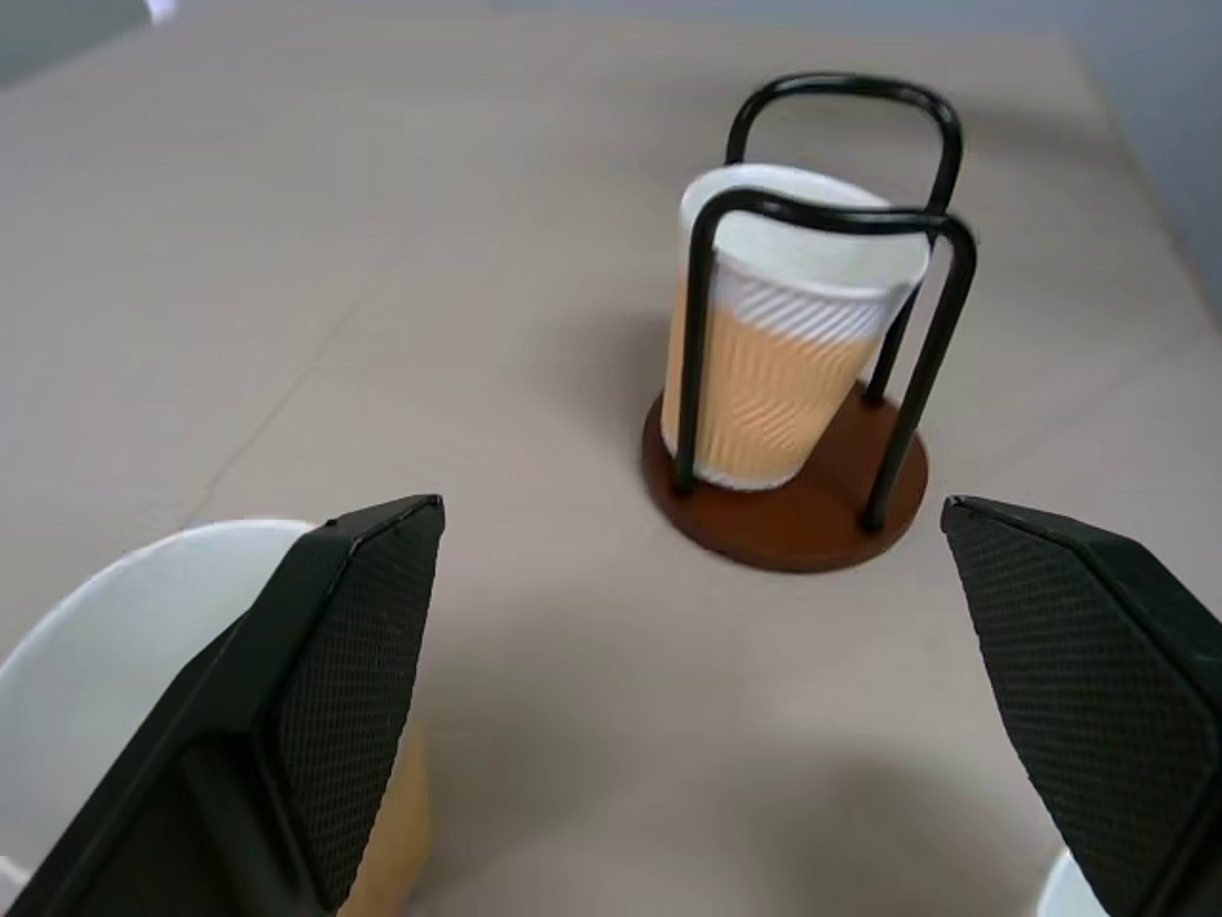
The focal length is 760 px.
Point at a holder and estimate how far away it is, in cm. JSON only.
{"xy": [837, 514], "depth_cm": 25.3}
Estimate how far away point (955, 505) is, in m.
0.103
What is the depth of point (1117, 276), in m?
0.363
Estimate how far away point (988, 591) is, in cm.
9.4
